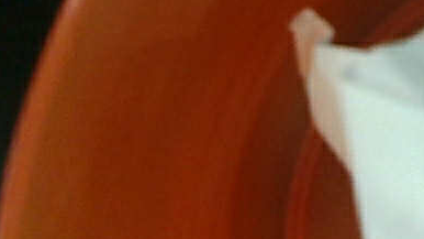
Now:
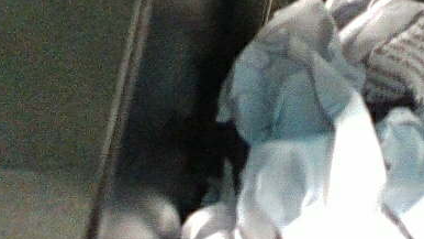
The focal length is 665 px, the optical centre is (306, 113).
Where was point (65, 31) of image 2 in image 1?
out of view
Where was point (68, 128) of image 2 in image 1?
out of view
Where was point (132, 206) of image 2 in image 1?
on the gripper
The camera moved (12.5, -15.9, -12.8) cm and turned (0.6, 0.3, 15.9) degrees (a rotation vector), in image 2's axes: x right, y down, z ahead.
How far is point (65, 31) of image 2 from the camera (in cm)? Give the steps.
In image 1: out of view, so can't triangulate
Estimated depth: about 22.0 cm
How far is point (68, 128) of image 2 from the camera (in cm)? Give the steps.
In image 1: out of view, so can't triangulate
Estimated depth: about 22.1 cm
